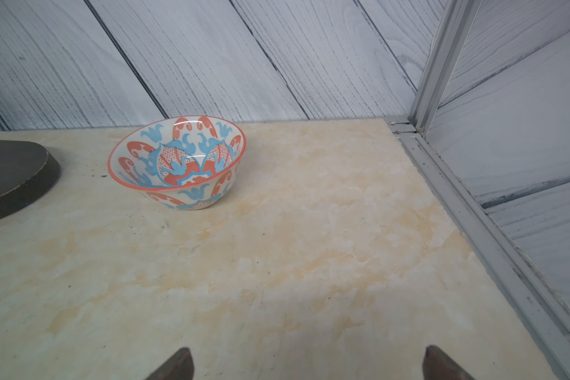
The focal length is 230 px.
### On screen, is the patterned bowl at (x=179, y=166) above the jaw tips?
yes

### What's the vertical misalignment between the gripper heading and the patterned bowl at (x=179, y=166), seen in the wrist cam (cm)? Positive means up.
2.2

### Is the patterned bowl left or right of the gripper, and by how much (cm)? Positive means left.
14.7

